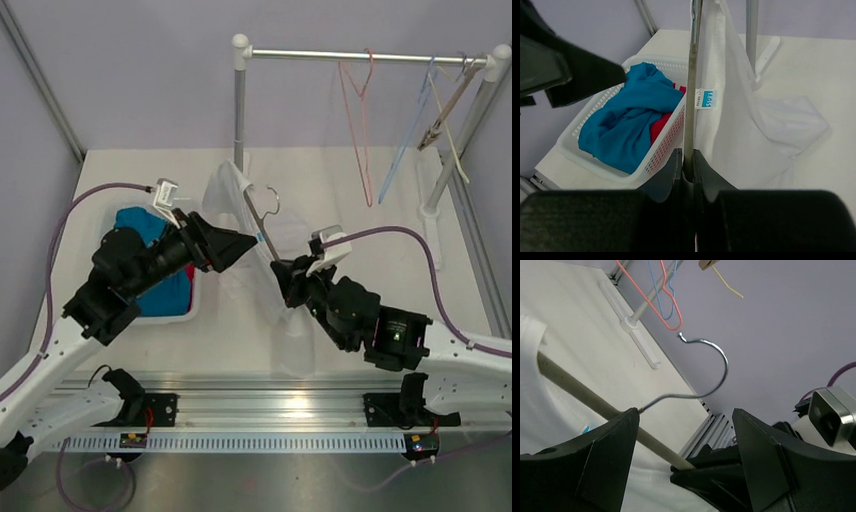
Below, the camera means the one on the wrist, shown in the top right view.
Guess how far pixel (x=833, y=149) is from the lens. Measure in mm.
412 mm.
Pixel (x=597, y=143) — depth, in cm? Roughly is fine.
Pixel (x=597, y=143) sits about 41 cm away.
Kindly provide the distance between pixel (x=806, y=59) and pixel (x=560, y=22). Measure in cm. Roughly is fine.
Close to 72 cm.
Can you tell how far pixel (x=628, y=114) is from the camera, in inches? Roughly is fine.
Close to 17 in.
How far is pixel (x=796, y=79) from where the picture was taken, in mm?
Close to 534 mm.
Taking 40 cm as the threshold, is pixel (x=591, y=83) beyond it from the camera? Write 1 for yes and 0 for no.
0
